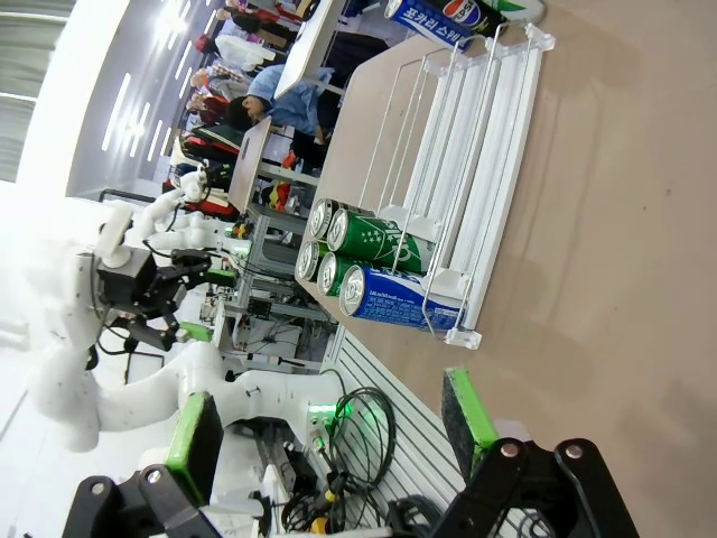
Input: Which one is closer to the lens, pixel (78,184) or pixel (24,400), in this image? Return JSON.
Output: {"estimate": "pixel (24,400)"}
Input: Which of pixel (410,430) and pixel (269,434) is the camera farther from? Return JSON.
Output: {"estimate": "pixel (269,434)"}
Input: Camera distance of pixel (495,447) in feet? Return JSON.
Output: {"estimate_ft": 0.3}
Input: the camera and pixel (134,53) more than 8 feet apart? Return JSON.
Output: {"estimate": true}
